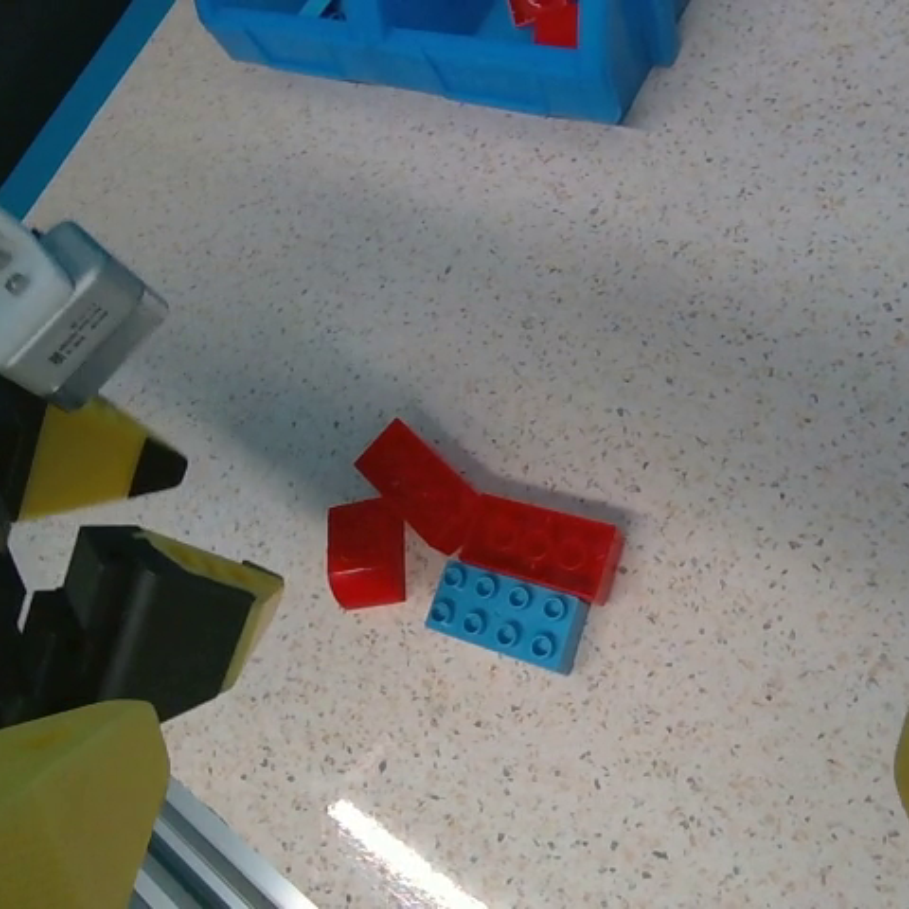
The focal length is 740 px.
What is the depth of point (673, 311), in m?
0.355
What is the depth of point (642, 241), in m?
0.375
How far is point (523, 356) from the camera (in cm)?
37.5
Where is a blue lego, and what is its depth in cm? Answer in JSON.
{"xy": [529, 623], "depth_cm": 30.6}
